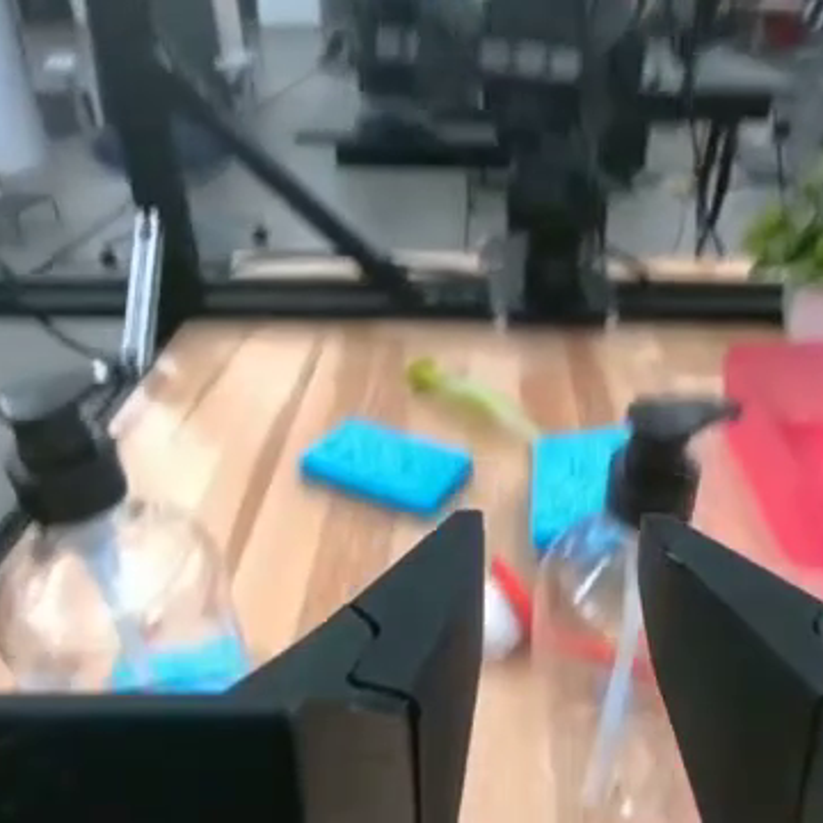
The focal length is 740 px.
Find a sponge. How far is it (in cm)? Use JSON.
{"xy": [382, 465], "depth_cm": 50.0}
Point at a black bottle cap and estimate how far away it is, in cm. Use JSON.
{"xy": [67, 476], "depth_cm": 20.7}
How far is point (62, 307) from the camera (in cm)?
71.0
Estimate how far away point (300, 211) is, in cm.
66.6
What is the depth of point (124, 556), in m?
0.233
